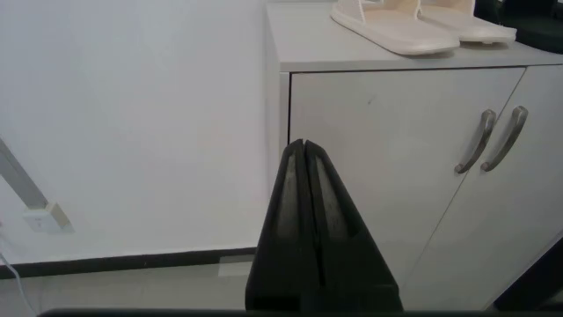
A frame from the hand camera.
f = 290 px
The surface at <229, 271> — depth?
about 86.7 cm
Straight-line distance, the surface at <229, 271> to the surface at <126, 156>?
about 46.0 cm
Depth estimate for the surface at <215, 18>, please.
about 48.3 cm
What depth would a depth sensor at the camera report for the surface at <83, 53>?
about 48.8 cm
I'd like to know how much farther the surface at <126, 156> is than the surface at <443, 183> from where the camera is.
about 23.1 cm
